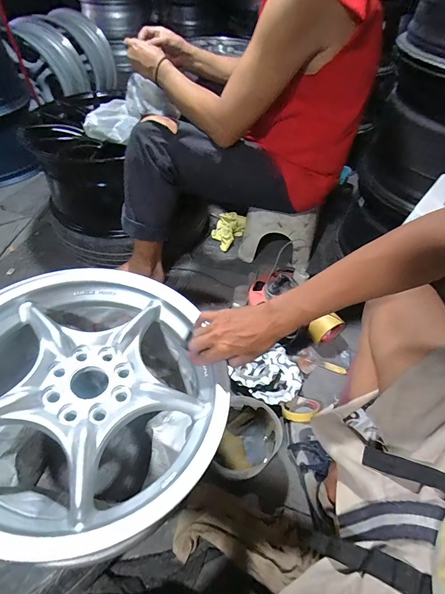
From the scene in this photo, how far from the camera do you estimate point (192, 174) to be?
0.752 meters

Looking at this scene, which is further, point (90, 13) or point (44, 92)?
point (90, 13)

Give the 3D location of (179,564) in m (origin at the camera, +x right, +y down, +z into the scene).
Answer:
(-0.077, 0.485, 0.586)

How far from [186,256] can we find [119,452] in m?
0.684

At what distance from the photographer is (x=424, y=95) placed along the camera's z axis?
661mm

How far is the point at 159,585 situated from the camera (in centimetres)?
56.8

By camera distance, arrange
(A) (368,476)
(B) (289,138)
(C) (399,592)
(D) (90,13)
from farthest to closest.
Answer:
(D) (90,13), (B) (289,138), (A) (368,476), (C) (399,592)

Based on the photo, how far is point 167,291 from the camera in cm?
59.4

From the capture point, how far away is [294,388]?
777 millimetres

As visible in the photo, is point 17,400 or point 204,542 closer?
point 17,400

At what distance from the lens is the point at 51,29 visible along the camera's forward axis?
52.38 inches

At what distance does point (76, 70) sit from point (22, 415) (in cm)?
160.1

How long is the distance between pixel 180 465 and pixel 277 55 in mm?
701

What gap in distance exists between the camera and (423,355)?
47.6cm

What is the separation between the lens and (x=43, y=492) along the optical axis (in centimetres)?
45.3

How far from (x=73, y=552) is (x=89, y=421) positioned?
0.480 ft

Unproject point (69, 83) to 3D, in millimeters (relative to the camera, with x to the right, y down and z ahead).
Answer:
(-683, -952, 1441)

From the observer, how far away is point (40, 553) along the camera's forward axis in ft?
1.078

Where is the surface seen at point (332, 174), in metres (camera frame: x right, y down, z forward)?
(0.284, -0.316, 0.835)

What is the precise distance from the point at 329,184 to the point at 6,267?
1.023m

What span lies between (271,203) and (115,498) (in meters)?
0.741

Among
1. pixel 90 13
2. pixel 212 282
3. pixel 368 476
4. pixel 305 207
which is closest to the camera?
pixel 368 476

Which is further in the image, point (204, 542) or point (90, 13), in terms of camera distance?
point (90, 13)
